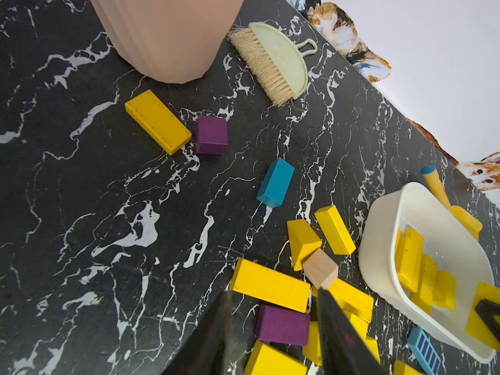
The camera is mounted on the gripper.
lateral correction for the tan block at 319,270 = right
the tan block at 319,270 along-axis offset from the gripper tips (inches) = 4.1
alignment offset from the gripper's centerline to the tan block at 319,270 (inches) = right: 1.9; down: 3.9
